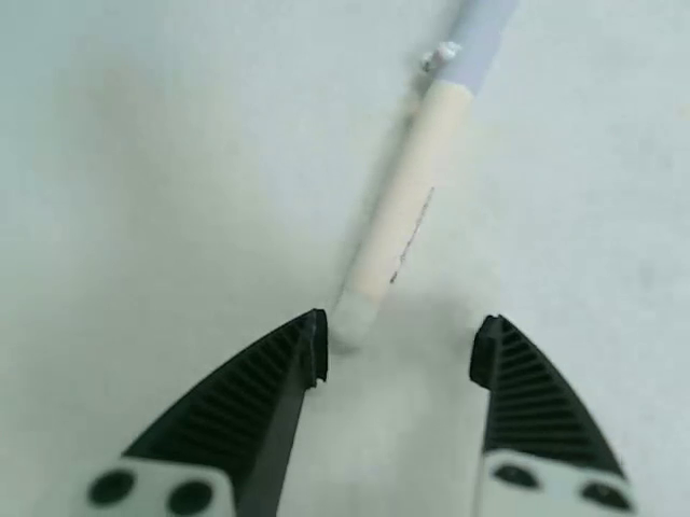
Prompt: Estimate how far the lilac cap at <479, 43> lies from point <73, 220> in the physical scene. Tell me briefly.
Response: Best guess: 14.0 cm.

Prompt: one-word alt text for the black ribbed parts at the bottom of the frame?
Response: Gripper

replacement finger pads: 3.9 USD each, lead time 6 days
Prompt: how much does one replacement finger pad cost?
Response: One replacement finger pad costs 3.9 USD.

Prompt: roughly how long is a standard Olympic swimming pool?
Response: 50 metres

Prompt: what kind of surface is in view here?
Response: It's a plain, pale, whitish surface.

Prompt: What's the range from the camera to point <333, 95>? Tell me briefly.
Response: 14.8 cm.

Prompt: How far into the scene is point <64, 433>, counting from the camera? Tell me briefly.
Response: 16.2 cm from the camera.

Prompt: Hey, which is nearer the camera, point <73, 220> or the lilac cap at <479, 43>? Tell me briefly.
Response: The lilac cap at <479, 43>, by the look of it.

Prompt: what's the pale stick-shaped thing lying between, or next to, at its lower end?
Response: next to the left gripper finger

